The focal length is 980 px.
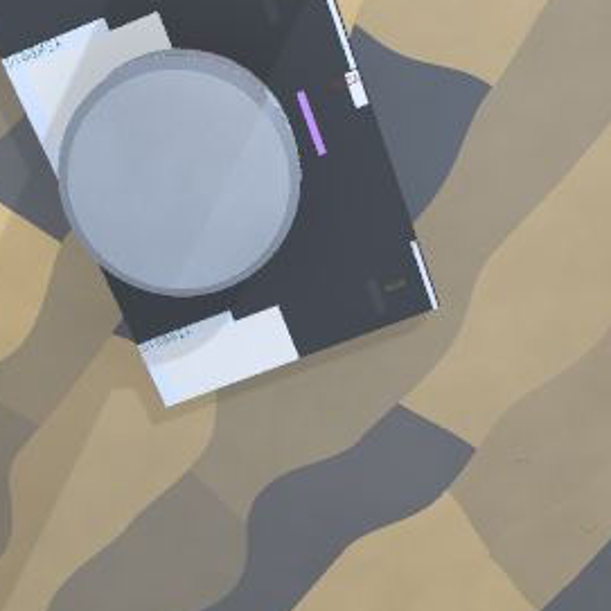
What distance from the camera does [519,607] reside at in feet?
1.530

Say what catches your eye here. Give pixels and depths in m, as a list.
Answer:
- can [179, 172]: 0.341 m
- book [280, 28]: 0.362 m

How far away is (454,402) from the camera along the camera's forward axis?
0.428m

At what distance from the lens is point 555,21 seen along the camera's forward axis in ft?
1.239

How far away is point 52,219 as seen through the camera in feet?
1.282

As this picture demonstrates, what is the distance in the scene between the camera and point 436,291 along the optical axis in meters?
0.411

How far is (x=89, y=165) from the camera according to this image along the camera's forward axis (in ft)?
1.112

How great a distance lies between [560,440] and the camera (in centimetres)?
43.7

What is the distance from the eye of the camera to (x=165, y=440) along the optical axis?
1.398ft
